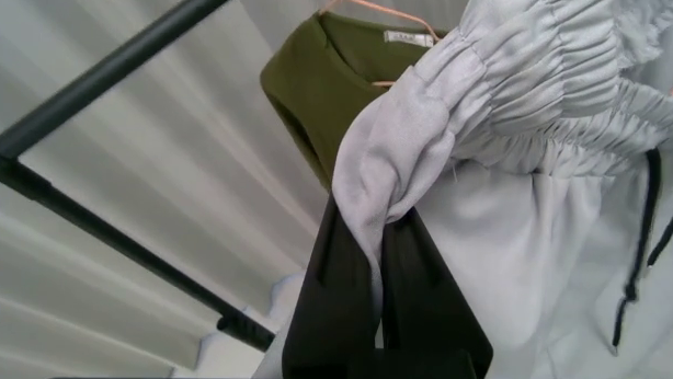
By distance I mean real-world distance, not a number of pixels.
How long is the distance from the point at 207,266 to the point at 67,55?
0.770 meters

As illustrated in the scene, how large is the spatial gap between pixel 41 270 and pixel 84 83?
1.031 m

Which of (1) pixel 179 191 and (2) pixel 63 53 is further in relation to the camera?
(1) pixel 179 191

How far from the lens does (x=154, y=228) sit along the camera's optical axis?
111.5 cm

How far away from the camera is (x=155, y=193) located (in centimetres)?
110.8

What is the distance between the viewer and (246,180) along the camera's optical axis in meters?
1.216

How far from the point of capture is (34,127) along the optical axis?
1.082ft

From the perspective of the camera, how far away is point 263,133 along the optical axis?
1126 millimetres

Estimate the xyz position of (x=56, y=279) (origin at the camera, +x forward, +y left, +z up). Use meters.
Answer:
(1.090, 0.872, -0.282)

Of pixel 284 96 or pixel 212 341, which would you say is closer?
pixel 284 96

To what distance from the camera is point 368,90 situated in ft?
1.635

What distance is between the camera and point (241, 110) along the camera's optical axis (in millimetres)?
1058

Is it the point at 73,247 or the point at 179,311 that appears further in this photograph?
the point at 179,311

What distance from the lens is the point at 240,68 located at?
3.285 feet

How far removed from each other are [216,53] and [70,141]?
0.447 meters

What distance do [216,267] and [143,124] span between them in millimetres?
587

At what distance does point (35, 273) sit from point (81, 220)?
3.024ft

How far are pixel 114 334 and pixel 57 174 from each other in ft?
2.075

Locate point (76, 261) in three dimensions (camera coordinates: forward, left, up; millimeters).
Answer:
(1086, 806, -223)

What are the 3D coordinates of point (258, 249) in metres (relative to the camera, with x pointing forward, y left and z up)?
(1.418, 0.312, -0.239)

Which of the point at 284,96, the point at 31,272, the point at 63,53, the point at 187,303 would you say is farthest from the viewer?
the point at 187,303

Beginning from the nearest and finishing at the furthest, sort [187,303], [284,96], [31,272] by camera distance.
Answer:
[284,96]
[31,272]
[187,303]

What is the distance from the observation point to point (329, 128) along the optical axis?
584 mm
